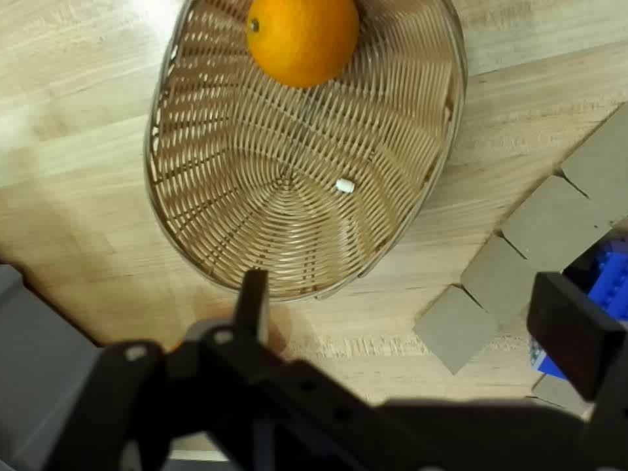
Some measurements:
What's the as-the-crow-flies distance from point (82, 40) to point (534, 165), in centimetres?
30

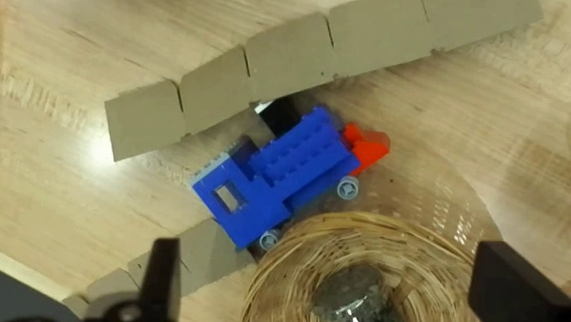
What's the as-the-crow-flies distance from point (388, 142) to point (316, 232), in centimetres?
7

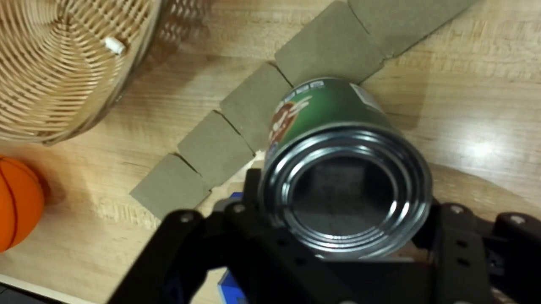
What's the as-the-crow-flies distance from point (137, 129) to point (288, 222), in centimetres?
16

